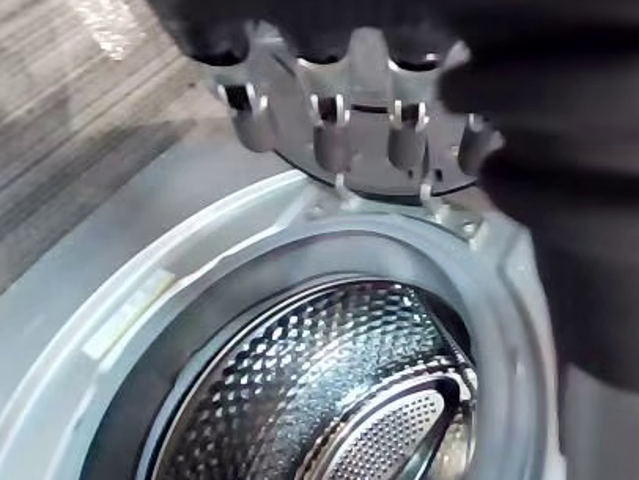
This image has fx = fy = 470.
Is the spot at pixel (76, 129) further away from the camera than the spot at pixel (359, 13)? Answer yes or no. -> yes
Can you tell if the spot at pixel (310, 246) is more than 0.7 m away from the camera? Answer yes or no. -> no
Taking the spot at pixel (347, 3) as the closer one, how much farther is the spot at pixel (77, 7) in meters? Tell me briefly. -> Roughly 0.513 m.
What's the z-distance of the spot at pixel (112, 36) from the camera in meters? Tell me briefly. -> The depth is 0.620 m.
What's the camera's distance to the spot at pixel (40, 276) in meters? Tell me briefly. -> Close to 0.572 m.
